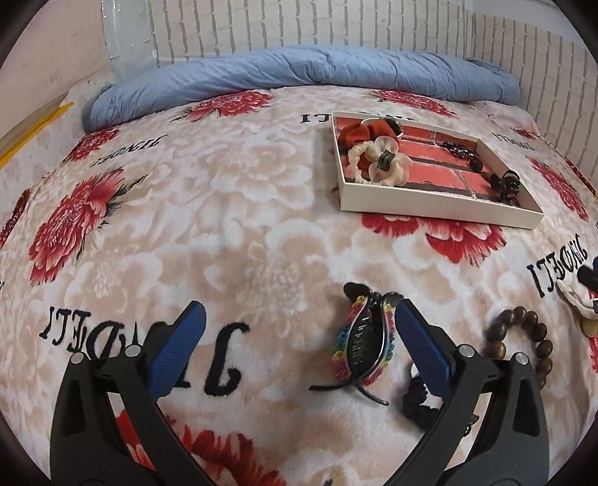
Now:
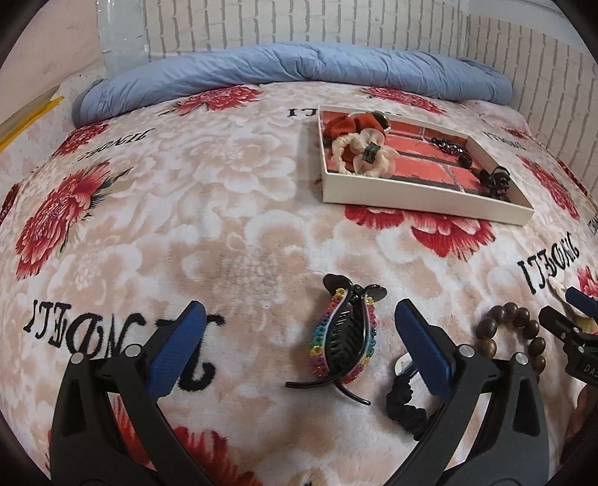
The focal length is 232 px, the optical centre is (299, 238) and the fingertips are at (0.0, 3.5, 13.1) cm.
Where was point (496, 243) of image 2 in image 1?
[506, 248]
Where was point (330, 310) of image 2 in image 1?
[352, 317]
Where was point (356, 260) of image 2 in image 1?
[373, 268]
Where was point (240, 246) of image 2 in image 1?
[261, 256]
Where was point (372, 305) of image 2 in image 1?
[391, 311]
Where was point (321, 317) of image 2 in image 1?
[342, 324]
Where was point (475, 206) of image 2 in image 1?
[486, 211]
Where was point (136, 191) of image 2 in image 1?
[153, 200]
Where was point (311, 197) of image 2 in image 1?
[328, 206]
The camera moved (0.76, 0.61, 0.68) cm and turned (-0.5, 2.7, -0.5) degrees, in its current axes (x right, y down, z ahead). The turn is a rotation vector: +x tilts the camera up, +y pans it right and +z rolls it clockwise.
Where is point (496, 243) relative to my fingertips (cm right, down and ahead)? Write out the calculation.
In image 1: (506, 248)
Lens distortion: too large to triangulate
Estimated depth ≈ 20.3 cm
Right of the camera ≈ 23.7 cm
Down from the camera ≈ 0.7 cm
From the fingertips = (right, down, depth) − fingertips = (23.7, 0.7, 20.3) − (0.0, 3.5, 13.1) = (23.7, -2.8, 7.2) cm
If I closed now, would that point be between the fingertips? no
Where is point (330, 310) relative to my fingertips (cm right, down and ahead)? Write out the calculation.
In image 1: (352, 317)
Lens distortion: small
With the camera's turn undone = (352, 317) rotated by (0.5, -2.7, 0.5) degrees = (340, 314)
Parallax in x = 340 − 330 = 10 px
Pixels from centre = 340 − 299 = 41 px
Depth = (focal length × move right − pixels from centre × move ahead) ÷ parallax = (232 × 0.76 − 41 × 0.68) ÷ 10 = (176.32 − 27.88) ÷ 10 = 148.44 ÷ 10 = 14.8 cm
Right of the camera ≈ 2.1 cm
Down from the camera ≈ 4.8 cm
From the fingertips = (right, down, depth) − fingertips = (2.1, 4.8, 14.8) − (0.0, 3.5, 13.1) = (2.1, 1.3, 1.7) cm
If I closed now, would that point be between the fingertips? maybe
